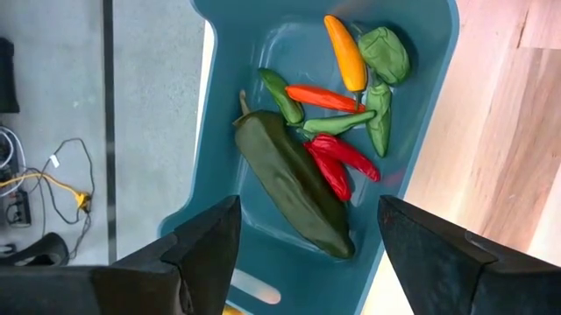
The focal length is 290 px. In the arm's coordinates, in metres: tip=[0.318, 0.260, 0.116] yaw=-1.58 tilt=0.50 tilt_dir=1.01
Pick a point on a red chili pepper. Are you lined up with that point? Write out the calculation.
Red chili pepper: pixel (328, 144)
Where the gripper would land: (360, 173)
Gap right in the image ~ -0.020 m
Gap up in the image ~ 0.022 m
Image right, in the arm's axes = (cos(yaw), sin(yaw)) = (cos(-1.58), sin(-1.58)) = (-0.009, -1.000)
Image up, in the arm's axes = (-sin(yaw), cos(yaw)) = (1.000, -0.009)
Move = gap right * image right + gap up * image up = -0.020 * (-0.009, -1.000) + 0.022 * (1.000, -0.009) = (0.022, 0.020) m
Goal = tip + move = (0.318, 0.260) + (0.022, 0.020) = (0.340, 0.280) m
Length of the move = sqrt(0.022**2 + 0.020**2) = 0.030 m
Lined up (within 0.02 m)? 0.030 >= 0.02, so no
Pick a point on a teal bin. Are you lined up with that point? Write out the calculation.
Teal bin: pixel (269, 31)
Where the gripper would land: (360, 173)
Gap right in the image ~ -0.067 m
Gap up in the image ~ 0.107 m
Image right, in the arm's axes = (cos(yaw), sin(yaw)) = (cos(-1.58), sin(-1.58)) = (-0.009, -1.000)
Image up, in the arm's axes = (-sin(yaw), cos(yaw)) = (1.000, -0.009)
Move = gap right * image right + gap up * image up = -0.067 * (-0.009, -1.000) + 0.107 * (1.000, -0.009) = (0.108, 0.066) m
Goal = tip + move = (0.318, 0.260) + (0.108, 0.066) = (0.426, 0.326) m
Length of the move = sqrt(0.108**2 + 0.066**2) = 0.127 m
Lined up (within 0.02 m)? 0.127 >= 0.02, so no
